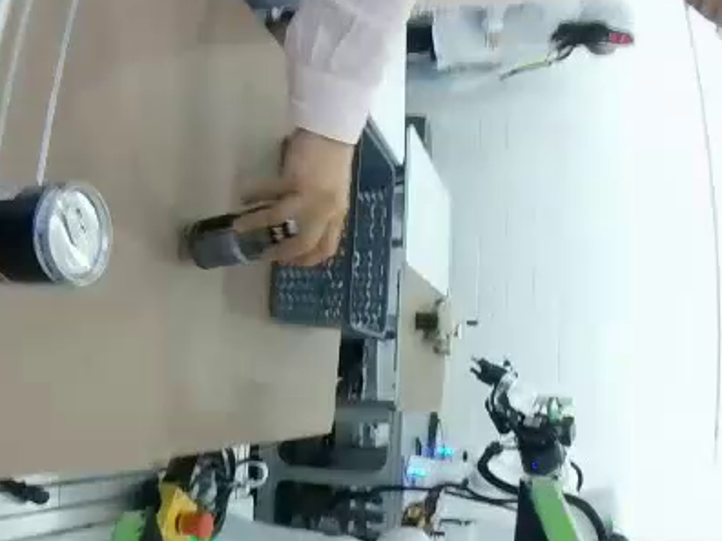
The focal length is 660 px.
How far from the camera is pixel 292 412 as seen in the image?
1.048m

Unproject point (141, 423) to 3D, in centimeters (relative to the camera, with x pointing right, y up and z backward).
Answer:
(-22.5, -15.7, -64.1)

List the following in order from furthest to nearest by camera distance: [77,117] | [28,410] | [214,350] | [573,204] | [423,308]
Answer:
[573,204]
[423,308]
[214,350]
[77,117]
[28,410]

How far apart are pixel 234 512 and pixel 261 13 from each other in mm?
837

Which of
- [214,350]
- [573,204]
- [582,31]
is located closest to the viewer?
[214,350]

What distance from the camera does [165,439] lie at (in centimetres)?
68.5

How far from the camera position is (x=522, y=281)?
438.7 cm

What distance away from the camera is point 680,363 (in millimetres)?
3909

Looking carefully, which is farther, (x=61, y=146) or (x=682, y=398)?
(x=682, y=398)

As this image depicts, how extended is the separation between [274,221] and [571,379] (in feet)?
12.487

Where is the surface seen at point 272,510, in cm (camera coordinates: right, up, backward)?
(-41.4, -114.9, -300.0)

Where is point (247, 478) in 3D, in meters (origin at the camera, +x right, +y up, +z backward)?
(-0.206, -0.379, -1.154)

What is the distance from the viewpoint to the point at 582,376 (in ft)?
13.497

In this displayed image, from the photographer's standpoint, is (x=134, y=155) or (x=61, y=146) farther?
(x=134, y=155)

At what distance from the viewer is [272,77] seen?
3.122 ft

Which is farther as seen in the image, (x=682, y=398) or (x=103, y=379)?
(x=682, y=398)

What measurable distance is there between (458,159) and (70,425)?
4422 mm

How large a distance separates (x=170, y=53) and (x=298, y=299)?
40.8 centimetres

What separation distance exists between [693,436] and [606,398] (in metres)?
0.642

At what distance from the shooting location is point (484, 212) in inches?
180.58

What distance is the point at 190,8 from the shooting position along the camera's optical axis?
28.01 inches

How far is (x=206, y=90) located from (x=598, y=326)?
12.635 ft

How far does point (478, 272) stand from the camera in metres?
4.496
